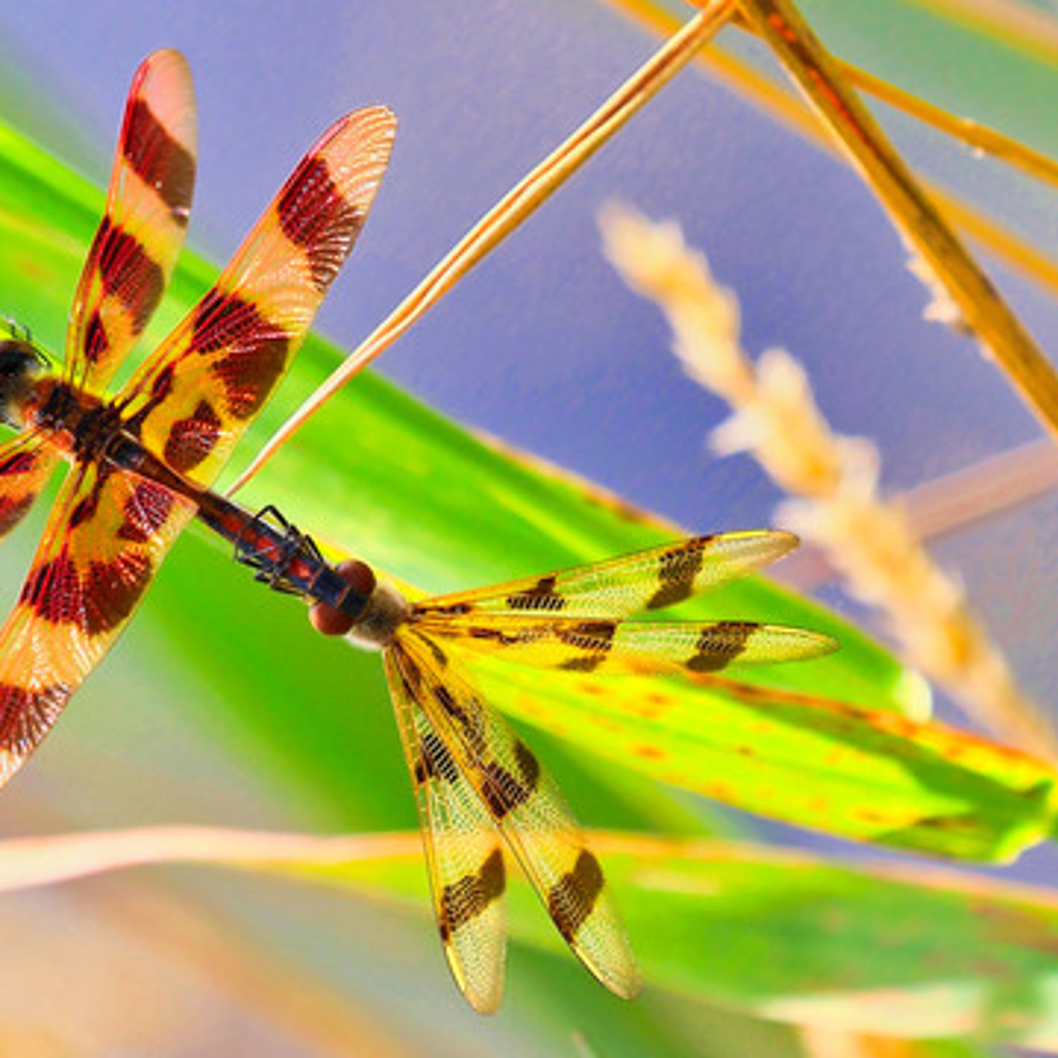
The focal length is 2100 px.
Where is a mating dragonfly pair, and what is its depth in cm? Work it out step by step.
Location: (171, 492)
Opposite edges: (4, 342), (630, 959)
Size in the image = sqrt((630 - 4)^2 + (959 - 342)^2) = 879 px
Physical size ≈ 6.8 cm
Depth = focal length * physical size / size in the image = 2100 * 6.8 / 879 = 16.2 cm
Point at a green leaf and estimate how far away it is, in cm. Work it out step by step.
Location: (803, 756)
Opposite edges: (480, 680), (1056, 815)
Size in the image = sqrt((1056 - 480)^2 + (815 - 680)^2) = 592 px
Physical size ≈ 4.9 cm
Depth = focal length * physical size / size in the image = 2100 * 4.9 / 592 = 17.4 cm
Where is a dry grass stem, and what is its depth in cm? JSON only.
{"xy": [830, 489], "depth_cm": 17.8}
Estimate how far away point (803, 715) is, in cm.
16.7
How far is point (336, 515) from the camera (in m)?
0.176
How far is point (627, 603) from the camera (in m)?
0.169
